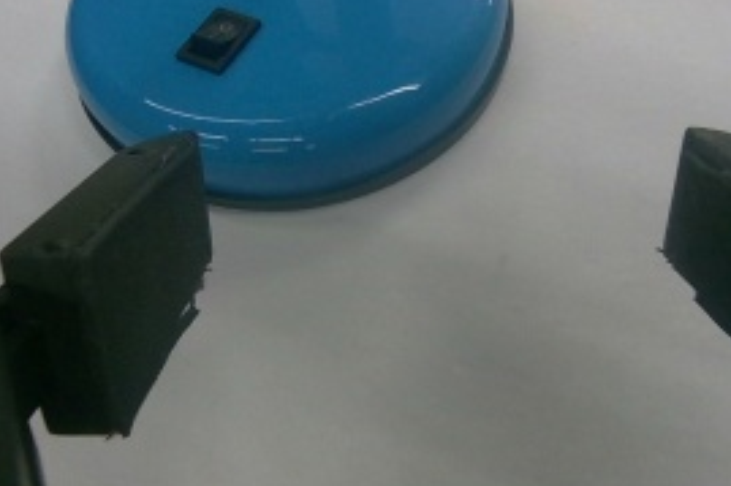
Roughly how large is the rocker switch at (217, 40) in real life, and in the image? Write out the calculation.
Real size ≈ 2.1 cm
Endpoints: (195, 67), (242, 13)
Size in the image = √((242 − 195)² + (67 − 13)²) = 72 px
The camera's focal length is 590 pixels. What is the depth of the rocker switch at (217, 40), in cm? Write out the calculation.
Distance = focal length × real size ÷ size in the image = 590 × 2.1 ÷ 72 = 17.2 cm
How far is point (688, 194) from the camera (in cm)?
9.1
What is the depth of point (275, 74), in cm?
15.9
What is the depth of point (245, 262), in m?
0.156
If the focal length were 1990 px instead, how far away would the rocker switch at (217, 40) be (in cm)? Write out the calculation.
Distance = focal length × real size ÷ size in the image = 1990 × 2.1 ÷ 72 = 58.0 cm
